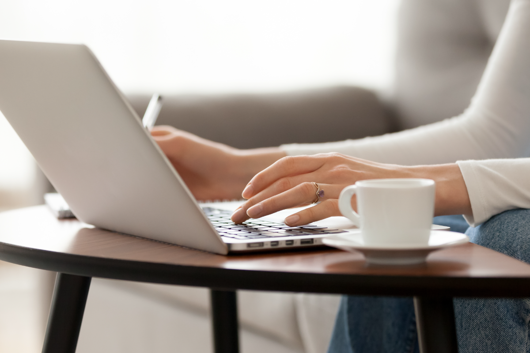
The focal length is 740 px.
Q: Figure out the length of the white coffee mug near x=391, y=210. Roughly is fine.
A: Roughly 0.09 m at its longest.
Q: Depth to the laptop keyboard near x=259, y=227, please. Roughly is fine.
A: The depth is 0.83 m.
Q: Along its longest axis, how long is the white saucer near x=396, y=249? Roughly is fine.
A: Approximately 0.13 m.
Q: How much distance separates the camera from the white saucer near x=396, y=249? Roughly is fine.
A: The white saucer near x=396, y=249 sits about 0.65 m away.
